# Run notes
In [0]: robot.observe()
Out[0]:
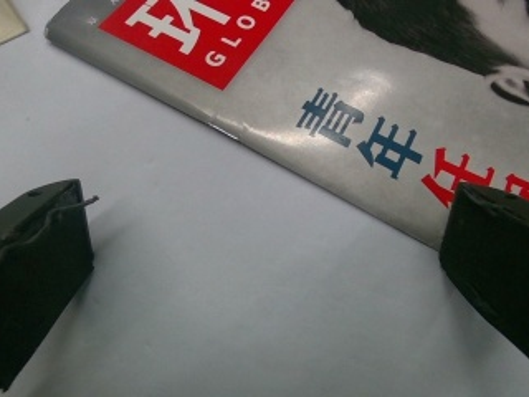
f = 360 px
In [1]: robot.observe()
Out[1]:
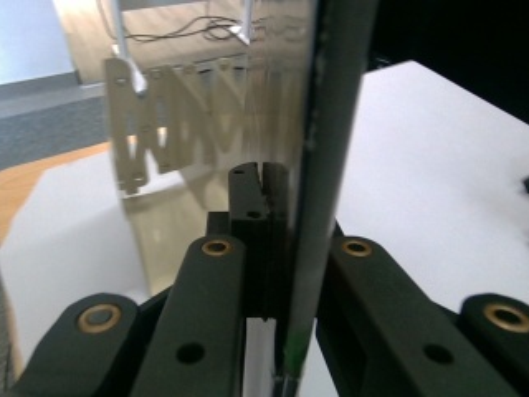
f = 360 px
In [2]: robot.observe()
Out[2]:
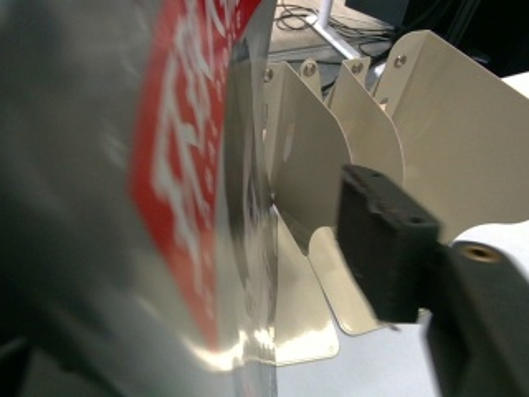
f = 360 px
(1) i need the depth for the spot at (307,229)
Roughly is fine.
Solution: It's 30 centimetres away.
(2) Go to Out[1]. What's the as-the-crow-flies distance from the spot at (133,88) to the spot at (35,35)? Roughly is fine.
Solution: It comes to 152 centimetres.
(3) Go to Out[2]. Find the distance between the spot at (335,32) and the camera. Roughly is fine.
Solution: Somewhere near 202 centimetres.
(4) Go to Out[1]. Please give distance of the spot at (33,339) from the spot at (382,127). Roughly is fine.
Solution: Straight line: 52 centimetres.
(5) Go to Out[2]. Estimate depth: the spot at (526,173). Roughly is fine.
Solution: Its depth is about 21 centimetres.
